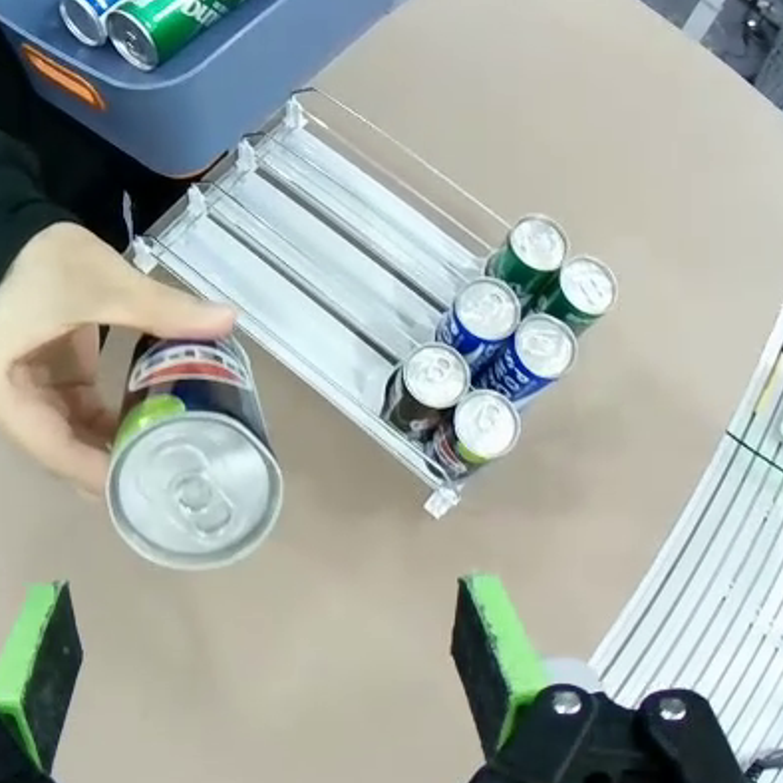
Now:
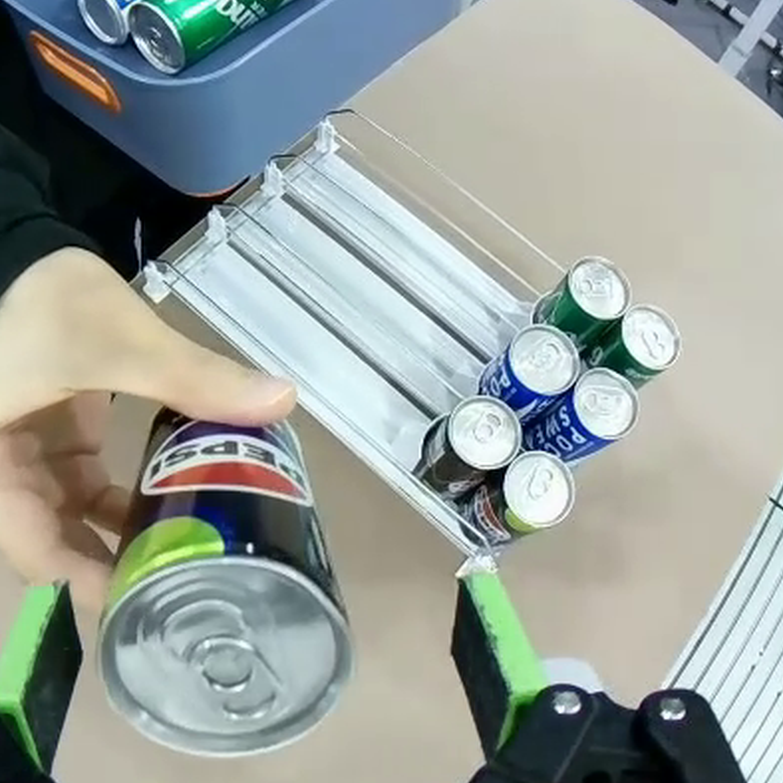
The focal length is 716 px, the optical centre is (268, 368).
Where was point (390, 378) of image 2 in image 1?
[357, 331]
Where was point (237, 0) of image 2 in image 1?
[200, 2]
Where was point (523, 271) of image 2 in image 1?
[479, 230]
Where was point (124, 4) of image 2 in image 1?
[101, 12]
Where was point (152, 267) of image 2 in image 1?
[139, 241]
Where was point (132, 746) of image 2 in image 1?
[138, 672]
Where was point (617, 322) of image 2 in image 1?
[556, 273]
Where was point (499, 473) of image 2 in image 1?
[451, 411]
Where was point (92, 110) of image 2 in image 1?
[80, 108]
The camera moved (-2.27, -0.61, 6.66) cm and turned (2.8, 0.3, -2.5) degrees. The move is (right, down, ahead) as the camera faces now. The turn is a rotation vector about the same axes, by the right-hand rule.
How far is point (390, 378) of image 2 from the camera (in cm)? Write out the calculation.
Same point in image 1: (357, 331)
Lens distortion: small
With the camera's turn undone = (357, 331) rotated by (-2.8, -0.3, 2.5) degrees = (354, 370)
Disparity in x = 354 - 390 = -36 px
Pixels from centre = 354 - 268 = 86 px
Depth = (focal length * move right - pixels from centre * move ahead) / disparity = (716 * (-2.27) - 86 * 6.66) / (-36) = (-1625.32 - 572.76) / (-36) = -2198.08 / (-36) = 61.1 cm
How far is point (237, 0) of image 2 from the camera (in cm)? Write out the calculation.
Same point in image 1: (200, 2)
Lens distortion: too large to triangulate
Depth by eye: about 40.5 cm
